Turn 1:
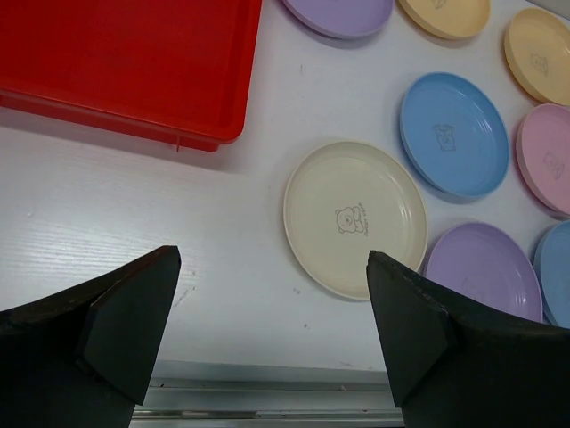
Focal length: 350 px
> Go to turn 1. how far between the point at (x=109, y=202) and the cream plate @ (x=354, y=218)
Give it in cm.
28.4 centimeters
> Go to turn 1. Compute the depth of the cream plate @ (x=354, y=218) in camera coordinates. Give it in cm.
44.7 centimeters
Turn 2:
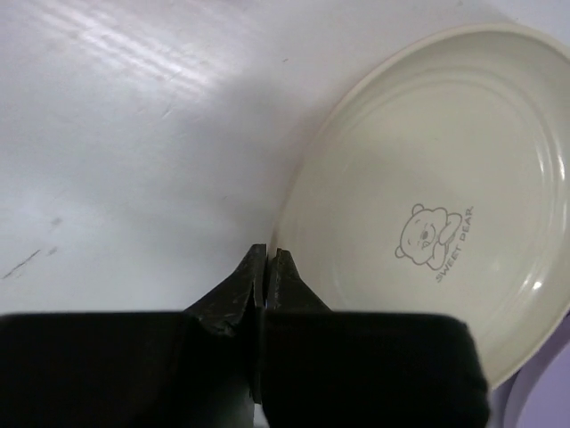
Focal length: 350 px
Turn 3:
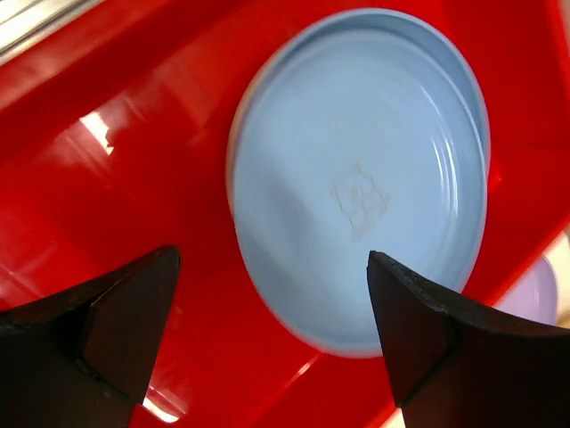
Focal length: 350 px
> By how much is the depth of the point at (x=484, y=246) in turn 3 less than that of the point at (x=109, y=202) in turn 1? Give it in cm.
6.2 centimeters
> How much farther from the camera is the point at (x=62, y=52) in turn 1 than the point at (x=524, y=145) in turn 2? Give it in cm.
18.3 centimeters
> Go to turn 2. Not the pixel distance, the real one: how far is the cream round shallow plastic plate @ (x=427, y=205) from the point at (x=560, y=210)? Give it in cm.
9.0 centimeters
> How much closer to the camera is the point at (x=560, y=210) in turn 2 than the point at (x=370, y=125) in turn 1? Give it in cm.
28.1 centimeters
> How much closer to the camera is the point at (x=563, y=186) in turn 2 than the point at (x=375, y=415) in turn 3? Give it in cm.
3.9 centimeters
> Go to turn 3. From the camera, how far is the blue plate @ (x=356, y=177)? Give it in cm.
24.4 centimeters
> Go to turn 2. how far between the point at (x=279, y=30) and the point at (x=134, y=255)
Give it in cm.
12.9 centimeters
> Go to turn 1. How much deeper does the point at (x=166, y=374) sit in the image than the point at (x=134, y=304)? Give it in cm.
23.8 centimeters
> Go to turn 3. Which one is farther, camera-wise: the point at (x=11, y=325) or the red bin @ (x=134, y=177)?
The red bin @ (x=134, y=177)
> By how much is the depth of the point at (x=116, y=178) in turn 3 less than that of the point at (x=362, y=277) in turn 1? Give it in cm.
21.9 centimeters
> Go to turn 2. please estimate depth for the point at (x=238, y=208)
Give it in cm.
17.9 centimeters
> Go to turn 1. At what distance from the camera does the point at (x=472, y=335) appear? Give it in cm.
6.5 centimeters
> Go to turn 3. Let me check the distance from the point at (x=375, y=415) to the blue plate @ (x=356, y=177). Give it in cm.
16.6 centimeters
